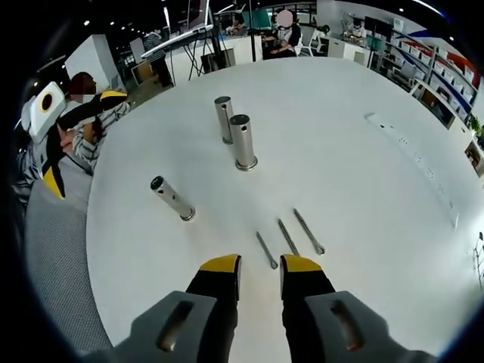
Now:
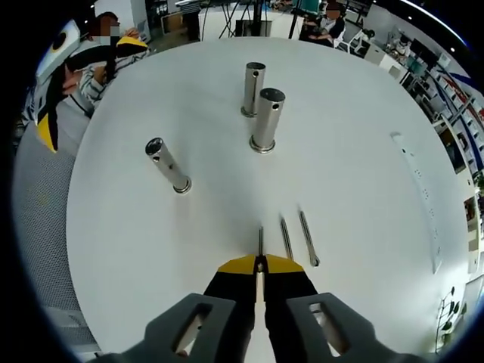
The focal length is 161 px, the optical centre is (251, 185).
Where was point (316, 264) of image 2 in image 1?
[322, 252]
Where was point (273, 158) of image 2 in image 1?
[259, 172]
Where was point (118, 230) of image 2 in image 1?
[139, 265]
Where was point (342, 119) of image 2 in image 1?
[314, 119]
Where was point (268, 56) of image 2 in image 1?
[236, 84]
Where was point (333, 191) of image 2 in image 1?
[320, 184]
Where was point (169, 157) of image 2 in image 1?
[171, 190]
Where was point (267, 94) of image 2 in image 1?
[234, 121]
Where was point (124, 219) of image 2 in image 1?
[143, 254]
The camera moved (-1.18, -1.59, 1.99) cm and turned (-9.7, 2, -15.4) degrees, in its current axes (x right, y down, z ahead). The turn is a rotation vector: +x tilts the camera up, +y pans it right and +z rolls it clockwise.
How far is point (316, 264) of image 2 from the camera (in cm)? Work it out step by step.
Same point in image 1: (322, 252)
Lens distortion: too large to triangulate
Estimated depth ≈ 11.9 cm
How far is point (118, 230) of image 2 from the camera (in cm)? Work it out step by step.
Same point in image 1: (139, 265)
Lens distortion: too large to triangulate
Estimated depth ≈ 11.7 cm
